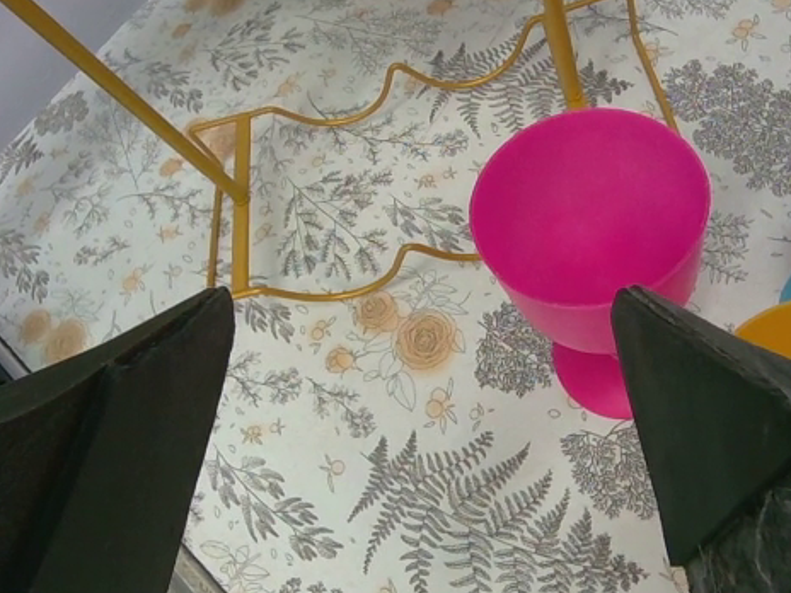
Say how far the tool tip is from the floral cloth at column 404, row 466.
26.1 cm
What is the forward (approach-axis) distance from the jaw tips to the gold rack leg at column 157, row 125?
20.5 cm
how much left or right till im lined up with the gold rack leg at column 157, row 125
left 15.6 cm
